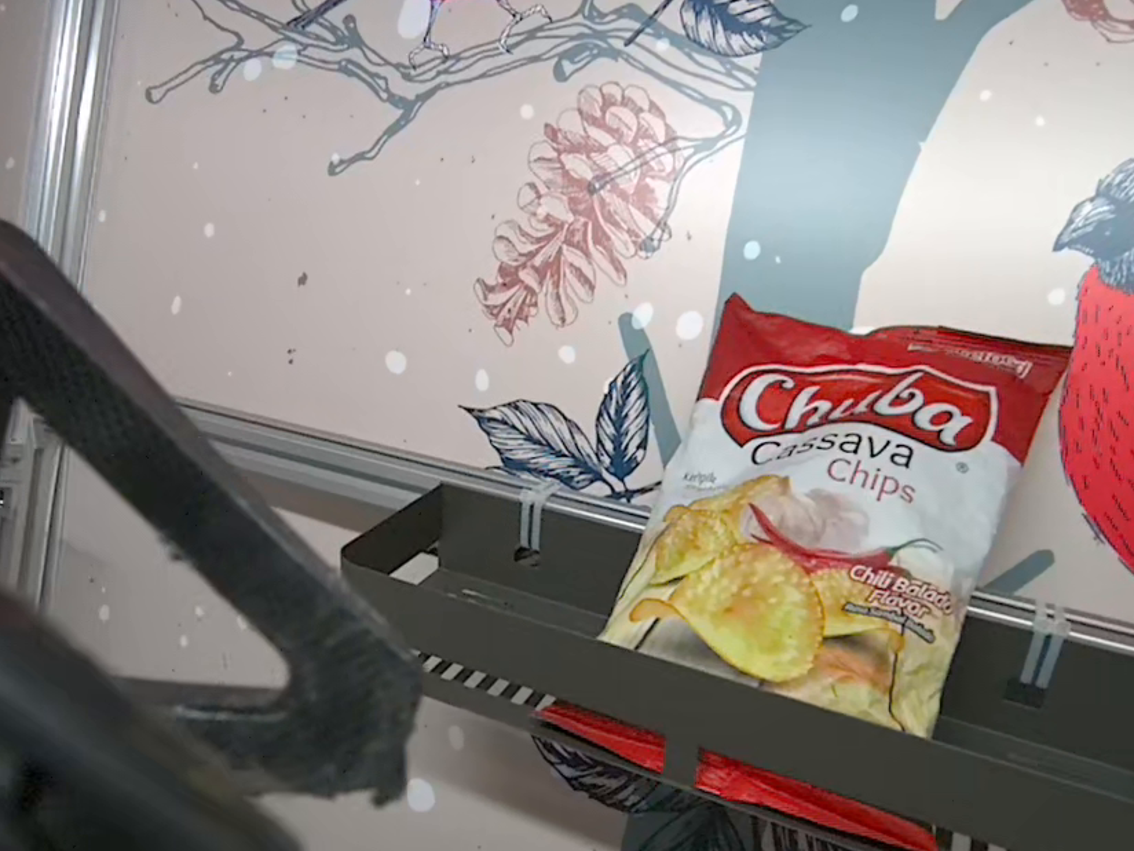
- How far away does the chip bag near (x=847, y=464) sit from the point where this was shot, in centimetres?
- 45.7 centimetres
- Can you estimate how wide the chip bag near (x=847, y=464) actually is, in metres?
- 0.161 metres
